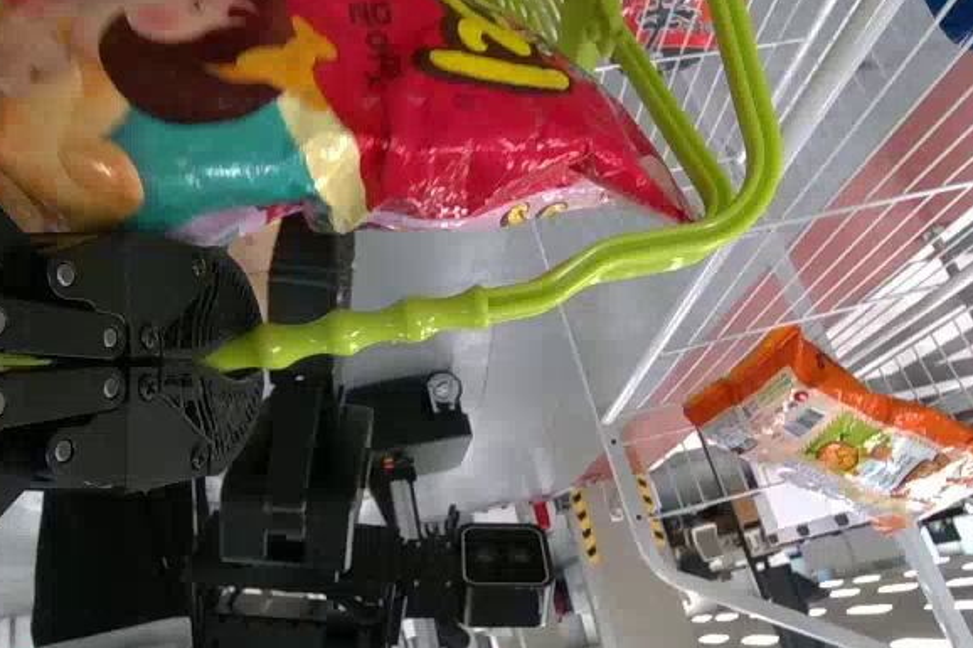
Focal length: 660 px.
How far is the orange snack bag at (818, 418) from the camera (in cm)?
55.3
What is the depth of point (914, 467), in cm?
53.5
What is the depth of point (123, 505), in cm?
144.9
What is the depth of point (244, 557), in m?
0.272
